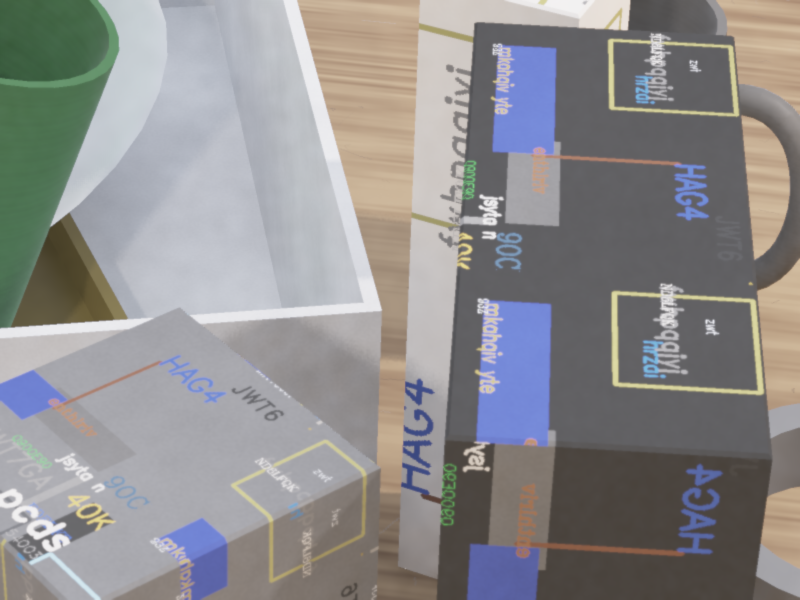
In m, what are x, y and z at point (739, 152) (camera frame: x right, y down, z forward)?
(0.075, -0.032, 0.585)

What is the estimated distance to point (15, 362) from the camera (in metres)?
0.680

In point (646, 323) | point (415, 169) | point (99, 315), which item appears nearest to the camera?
point (646, 323)

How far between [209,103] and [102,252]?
0.345ft

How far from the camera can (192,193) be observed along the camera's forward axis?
0.946 metres

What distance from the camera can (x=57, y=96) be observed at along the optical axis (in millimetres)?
723

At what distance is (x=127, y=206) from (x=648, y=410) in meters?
0.456

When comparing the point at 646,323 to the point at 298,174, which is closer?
the point at 646,323

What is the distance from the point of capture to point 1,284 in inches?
29.97

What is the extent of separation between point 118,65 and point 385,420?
0.159 m

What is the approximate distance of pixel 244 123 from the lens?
0.972 meters

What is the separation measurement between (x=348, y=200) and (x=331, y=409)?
6.2 centimetres

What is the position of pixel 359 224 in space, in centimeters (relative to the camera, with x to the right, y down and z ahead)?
(-1.4, -2.7, 93.8)

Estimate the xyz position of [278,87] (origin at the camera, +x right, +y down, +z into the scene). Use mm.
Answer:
(-39, -68, 853)

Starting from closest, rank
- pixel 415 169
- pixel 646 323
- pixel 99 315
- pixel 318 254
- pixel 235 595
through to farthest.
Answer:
pixel 235 595
pixel 646 323
pixel 415 169
pixel 318 254
pixel 99 315

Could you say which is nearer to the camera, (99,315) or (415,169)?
(415,169)

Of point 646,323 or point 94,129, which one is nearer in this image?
point 646,323

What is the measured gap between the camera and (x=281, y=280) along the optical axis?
2.904 ft

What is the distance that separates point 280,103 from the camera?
0.851m

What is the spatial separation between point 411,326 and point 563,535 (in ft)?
0.755

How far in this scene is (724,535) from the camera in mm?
509

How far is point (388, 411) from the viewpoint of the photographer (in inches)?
33.49

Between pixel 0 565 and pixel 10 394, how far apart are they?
4.4cm
